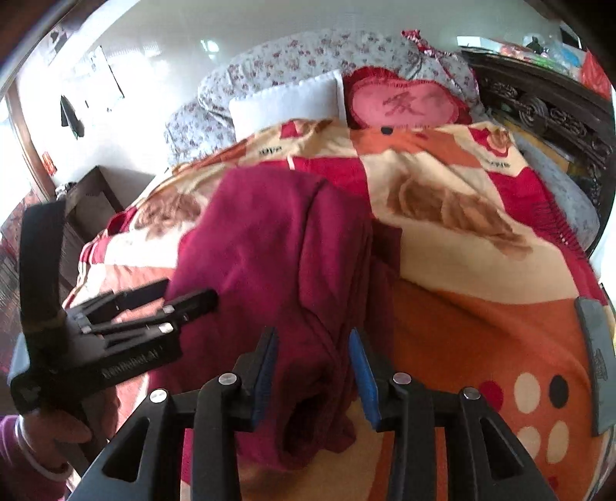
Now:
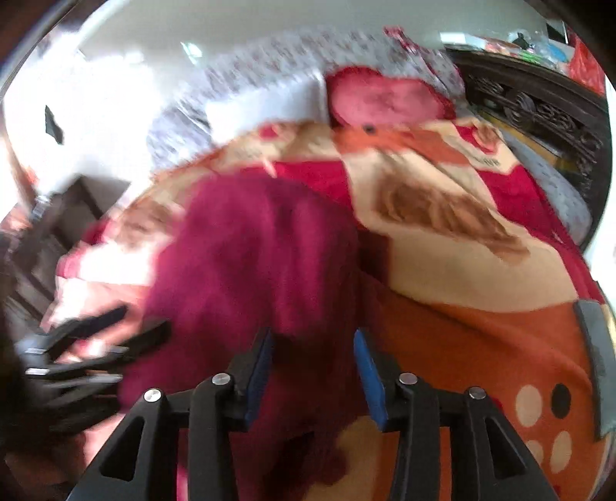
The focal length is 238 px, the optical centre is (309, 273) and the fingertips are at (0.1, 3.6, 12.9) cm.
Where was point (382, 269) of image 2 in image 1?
[393, 258]
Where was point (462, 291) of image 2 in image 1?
[468, 282]
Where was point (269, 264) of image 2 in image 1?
[287, 252]
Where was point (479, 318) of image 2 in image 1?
[483, 308]
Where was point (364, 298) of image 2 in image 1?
[377, 282]
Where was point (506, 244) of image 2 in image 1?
[511, 242]
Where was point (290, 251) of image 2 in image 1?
[307, 241]
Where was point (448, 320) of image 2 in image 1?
[454, 308]
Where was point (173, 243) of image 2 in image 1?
[194, 230]
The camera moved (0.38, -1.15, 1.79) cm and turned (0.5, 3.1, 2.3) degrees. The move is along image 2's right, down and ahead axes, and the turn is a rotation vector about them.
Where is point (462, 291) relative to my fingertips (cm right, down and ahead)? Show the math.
In image 1: (468, 282)
Lens distortion: too large to triangulate
Estimated depth ≈ 18.1 cm
Right of the camera ≈ 13.6 cm
Down from the camera ≈ 1.6 cm
From the fingertips = (right, down, depth) − fingertips = (13.6, 1.6, 18.1) − (0.1, 3.6, 12.9) = (13.5, -2.0, 5.2) cm
Would closing now pinch that exact spot? no
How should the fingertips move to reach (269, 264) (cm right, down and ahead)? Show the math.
In image 1: (287, 252)
Lens distortion: small
With the camera's turn undone = (287, 252) rotated by (-0.5, -3.1, -2.3) degrees = (273, 255)
Parallax in y = 255 − 264 = -9 px, too small to triangulate
Estimated depth ≈ 15.6 cm
Right of the camera = (x − centre x) × depth / focal length = (269 − 309) × 15.6 / 238 = -2.6 cm
Down from the camera = (y − centre y) × depth / focal length = (264 − 273) × 15.6 / 238 = -0.6 cm
From the fingertips = (right, down, depth) − fingertips = (-2.6, -0.6, 15.6) − (0.1, 3.6, 12.9) = (-2.7, -4.2, 2.7) cm
Would closing now pinch that exact spot? no
